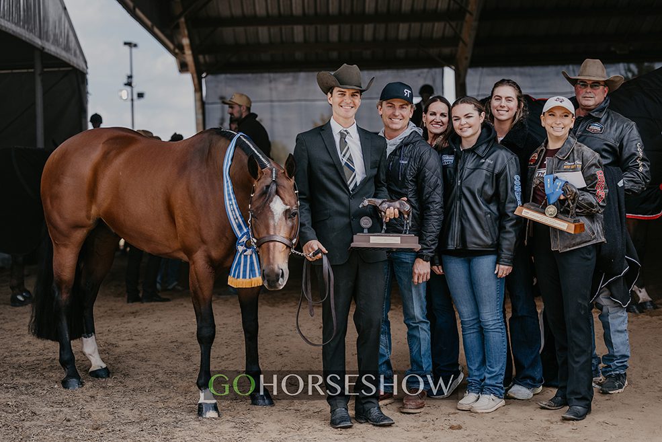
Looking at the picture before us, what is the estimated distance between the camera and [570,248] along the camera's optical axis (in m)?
3.29

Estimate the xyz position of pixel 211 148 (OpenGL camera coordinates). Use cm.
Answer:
(-74, 45, -388)

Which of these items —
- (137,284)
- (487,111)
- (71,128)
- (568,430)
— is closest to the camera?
(568,430)

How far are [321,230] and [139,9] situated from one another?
763cm

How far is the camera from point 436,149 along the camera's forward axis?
12.5ft

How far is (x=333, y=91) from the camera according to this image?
10.7 feet

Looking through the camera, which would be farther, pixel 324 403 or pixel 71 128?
pixel 71 128

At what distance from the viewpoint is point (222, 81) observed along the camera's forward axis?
13.1m

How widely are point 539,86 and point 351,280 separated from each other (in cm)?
1101

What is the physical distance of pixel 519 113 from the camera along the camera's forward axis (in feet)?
12.3

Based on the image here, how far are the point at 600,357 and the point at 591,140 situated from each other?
5.78ft

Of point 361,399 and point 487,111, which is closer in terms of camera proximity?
point 361,399

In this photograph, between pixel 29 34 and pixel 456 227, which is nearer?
pixel 456 227

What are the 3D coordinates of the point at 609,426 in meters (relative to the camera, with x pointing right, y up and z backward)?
(1.43, -1.05, -3.24)

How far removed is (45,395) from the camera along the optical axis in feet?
13.2

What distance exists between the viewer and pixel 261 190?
3199 mm

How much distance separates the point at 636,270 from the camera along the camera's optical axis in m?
3.84

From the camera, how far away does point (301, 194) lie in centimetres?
330

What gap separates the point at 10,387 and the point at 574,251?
362 cm

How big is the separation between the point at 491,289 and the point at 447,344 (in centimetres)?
57

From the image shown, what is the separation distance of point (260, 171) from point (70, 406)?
191 cm

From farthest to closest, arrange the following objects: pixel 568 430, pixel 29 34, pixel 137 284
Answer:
pixel 29 34, pixel 137 284, pixel 568 430

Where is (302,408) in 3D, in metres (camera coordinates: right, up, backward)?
(-0.17, -1.10, -3.69)
